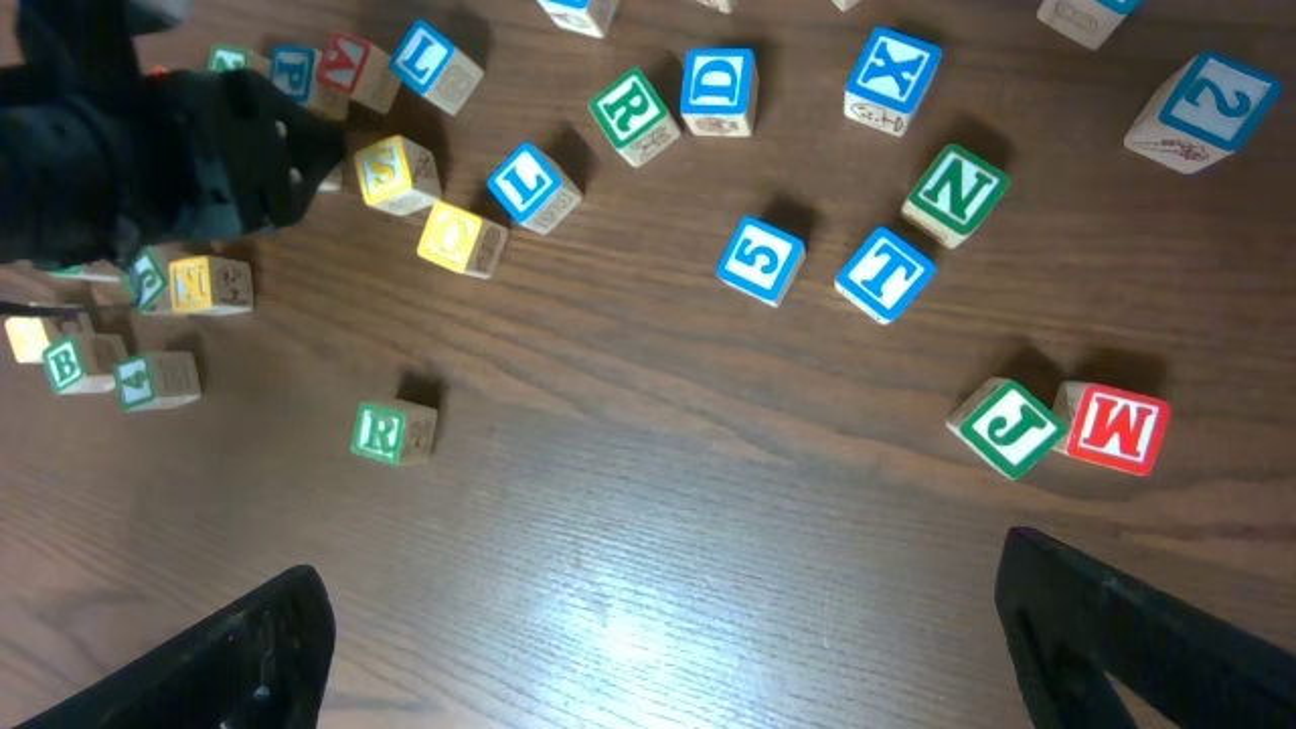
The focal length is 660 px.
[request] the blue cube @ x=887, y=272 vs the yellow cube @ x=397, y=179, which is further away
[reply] yellow cube
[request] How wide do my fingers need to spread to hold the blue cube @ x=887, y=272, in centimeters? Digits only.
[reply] 3
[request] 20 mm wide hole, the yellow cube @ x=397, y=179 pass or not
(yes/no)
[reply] no
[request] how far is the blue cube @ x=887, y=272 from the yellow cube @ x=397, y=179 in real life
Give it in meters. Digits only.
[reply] 0.25
